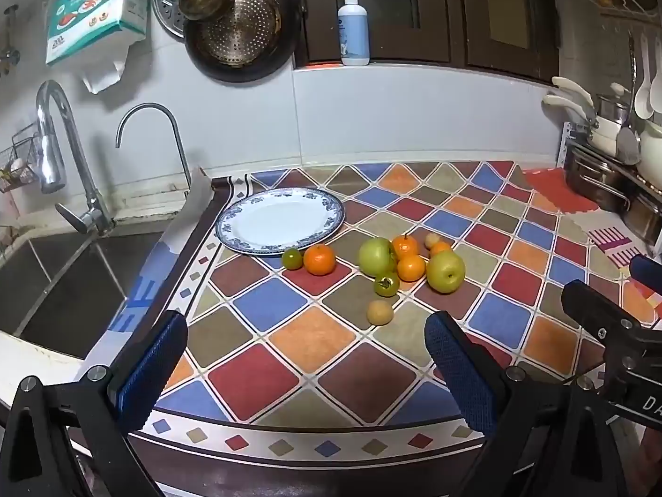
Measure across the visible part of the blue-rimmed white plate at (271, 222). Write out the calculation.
Real size ≈ 22.0 cm
Edge pixels: (217, 234), (343, 206)
Apparent size = √((343 - 217)² + (234 - 206)²) = 129 px
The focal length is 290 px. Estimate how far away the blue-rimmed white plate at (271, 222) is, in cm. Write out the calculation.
Distance from the camera = focal length × real size / apparent size = 290 × 22.0 / 129 = 49.5 cm
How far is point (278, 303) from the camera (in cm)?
33.7
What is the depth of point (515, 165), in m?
0.563
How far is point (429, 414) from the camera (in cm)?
19.5
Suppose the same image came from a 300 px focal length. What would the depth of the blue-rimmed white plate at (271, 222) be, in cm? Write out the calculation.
Distance from the camera = focal length × real size / apparent size = 300 × 22.0 / 129 = 51.2 cm
